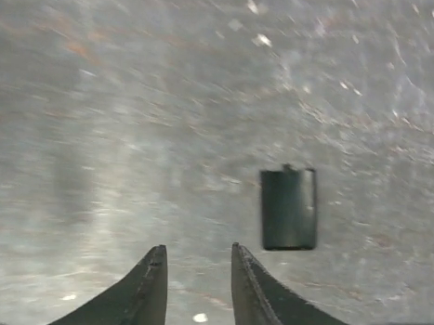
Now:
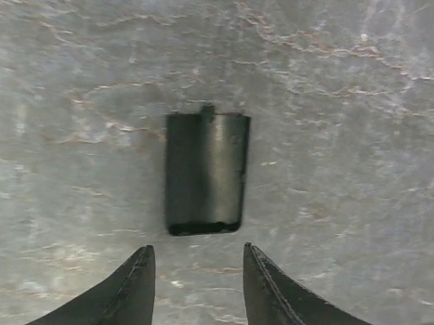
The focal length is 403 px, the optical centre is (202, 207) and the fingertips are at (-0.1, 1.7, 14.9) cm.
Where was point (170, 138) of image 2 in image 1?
[263, 186]
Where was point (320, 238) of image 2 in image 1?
[388, 263]
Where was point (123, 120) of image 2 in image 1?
[234, 176]
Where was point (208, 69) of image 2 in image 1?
[285, 143]
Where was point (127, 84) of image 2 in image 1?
[236, 155]
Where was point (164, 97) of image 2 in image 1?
[258, 161]
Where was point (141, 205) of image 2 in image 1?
[245, 231]
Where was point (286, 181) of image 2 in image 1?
[351, 216]
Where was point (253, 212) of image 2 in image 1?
[326, 239]
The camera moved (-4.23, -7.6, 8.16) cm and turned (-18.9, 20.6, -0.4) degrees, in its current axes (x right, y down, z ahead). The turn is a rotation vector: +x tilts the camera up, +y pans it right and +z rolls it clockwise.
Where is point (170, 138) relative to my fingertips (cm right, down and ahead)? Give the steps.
In image 1: (263, 186)
Lens distortion: small
Corrected for the turn = (263, 186) rotated by (18.9, -20.6, 0.4) degrees = (115, 42)
Shift in y = 42 − 138 = -96 px
Pixels from centre = 42 − 207 = -165 px
Depth = (focal length × move down − pixels from centre × move ahead) ÷ shift = (403 × (-7.6) − (-165) × 8.16) ÷ (-96) = (-3062.8 − (-1346.4)) ÷ (-96) = -1716.4 ÷ (-96) = 17.9 cm
Right of the camera = (x − centre x) × depth ÷ focal length = (170 − 202) × 17.9 ÷ 403 = -1.4 cm
Down from the camera = (y − centre y) × depth ÷ focal length = (138 − 207) × 17.9 ÷ 403 = -3.1 cm
From the fingertips = (right, down, depth) − fingertips = (-1.4, -3.1, 17.9) − (-0.1, 1.7, 14.9) = (-1.3, -4.8, 3.0) cm
Between the fingers? no
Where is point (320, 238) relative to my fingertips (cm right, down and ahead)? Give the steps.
In image 1: (388, 263)
Lens distortion: small
Corrected for the turn = (388, 263) rotated by (18.9, -20.6, 0.4) degrees = (231, 129)
Shift in y = 129 − 238 = -109 px
Pixels from centre = 129 − 207 = -78 px
Depth = (focal length × move down − pixels from centre × move ahead) ÷ shift = (403 × (-7.6) − (-78) × 8.16) ÷ (-109) = (-3062.8 − (-636.48)) ÷ (-109) = -2426.32 ÷ (-109) = 22.3 cm
Right of the camera = (x − centre x) × depth ÷ focal length = (320 − 202) × 22.3 ÷ 403 = 6.5 cm
Down from the camera = (y − centre y) × depth ÷ focal length = (238 − 207) × 22.3 ÷ 403 = 1.7 cm
From the fingertips = (right, down, depth) − fingertips = (6.5, 1.7, 22.3) − (-0.1, 1.7, 14.9) = (6.6, 0.0, 7.4) cm
Between the fingers? no
